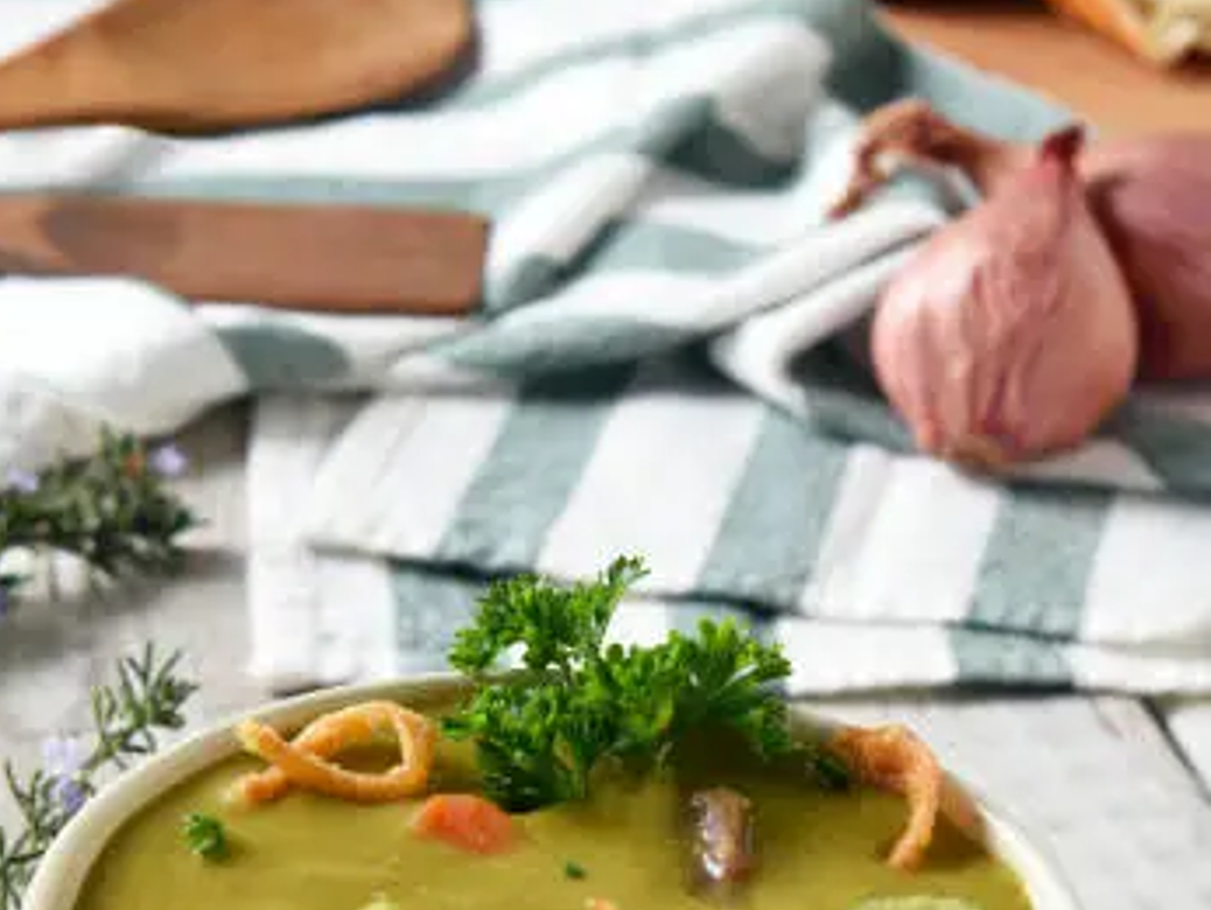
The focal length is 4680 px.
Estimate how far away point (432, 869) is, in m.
0.528
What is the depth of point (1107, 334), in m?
0.807
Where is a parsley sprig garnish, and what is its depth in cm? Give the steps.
Position in the image: (603, 687)
Edge pixels: (474, 687), (778, 687)
Span in pixels = 778 - 474 = 304 px
Real span: about 3.6 cm
Depth = focal length * real span / span in pixels = 4680 * 3.6 / 304 = 55.4 cm
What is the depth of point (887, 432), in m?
0.820
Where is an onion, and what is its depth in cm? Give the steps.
Position in the image: (1009, 323)
Edge pixels: (957, 460), (1079, 131)
Span in pixels = sqrt((1079 - 957)^2 + (460 - 131)^2) = 351 px
Real span: about 6.0 cm
Depth = focal length * real span / span in pixels = 4680 * 6.0 / 351 = 80.0 cm
